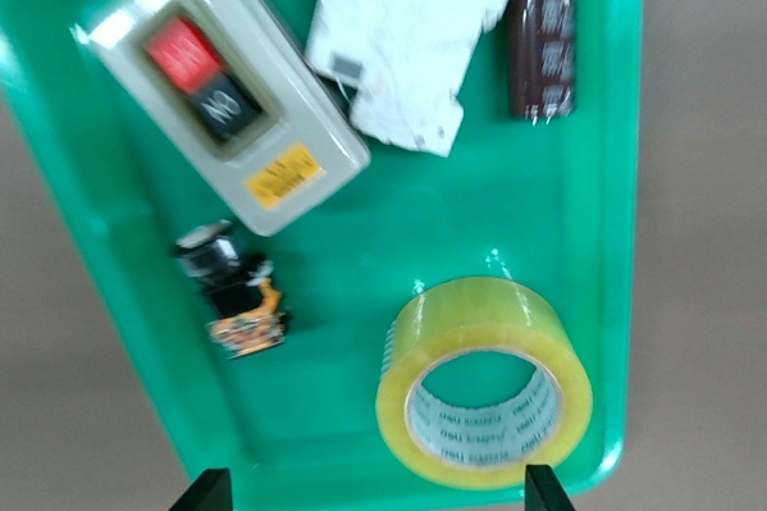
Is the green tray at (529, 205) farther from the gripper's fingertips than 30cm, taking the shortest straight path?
No.
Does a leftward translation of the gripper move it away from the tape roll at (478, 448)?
Yes.
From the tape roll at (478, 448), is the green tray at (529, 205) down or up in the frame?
Up.
